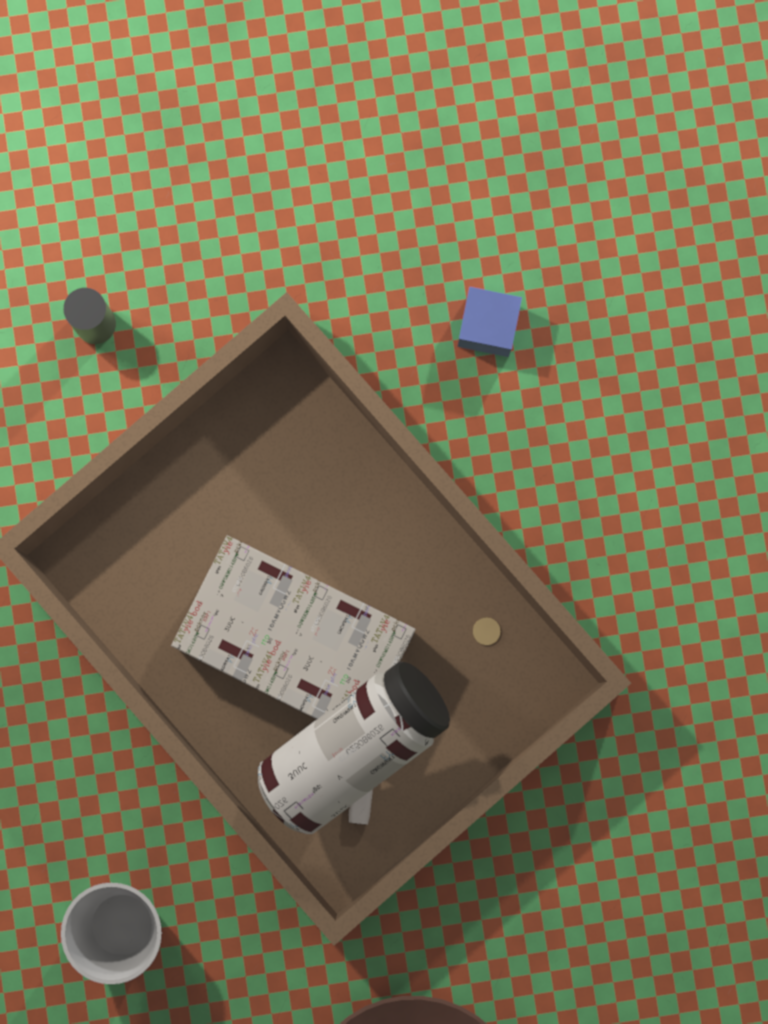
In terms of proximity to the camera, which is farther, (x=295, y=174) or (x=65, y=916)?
(x=295, y=174)

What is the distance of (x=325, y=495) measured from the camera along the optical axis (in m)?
1.963

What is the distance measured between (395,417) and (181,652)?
0.256 metres

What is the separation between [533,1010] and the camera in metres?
1.931

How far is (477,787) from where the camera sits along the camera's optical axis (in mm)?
1943

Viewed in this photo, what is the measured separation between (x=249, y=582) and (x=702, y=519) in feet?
1.203

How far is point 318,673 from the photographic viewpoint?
188.7 cm

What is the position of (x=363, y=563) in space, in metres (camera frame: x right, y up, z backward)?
(-0.016, -0.041, -1.958)

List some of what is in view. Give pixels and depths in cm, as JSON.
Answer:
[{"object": "cylinder", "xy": [89, 315], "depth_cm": 190.4}, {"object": "cup", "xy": [111, 933], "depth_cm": 193.2}]

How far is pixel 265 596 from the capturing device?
74.51 inches

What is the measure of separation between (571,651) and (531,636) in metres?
0.034

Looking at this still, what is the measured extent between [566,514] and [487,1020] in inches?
15.84

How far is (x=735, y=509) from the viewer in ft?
6.448

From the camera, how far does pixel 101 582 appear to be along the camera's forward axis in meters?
1.957

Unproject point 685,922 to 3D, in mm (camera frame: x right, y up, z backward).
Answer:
(237, -322, -1937)

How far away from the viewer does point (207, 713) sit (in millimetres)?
1948
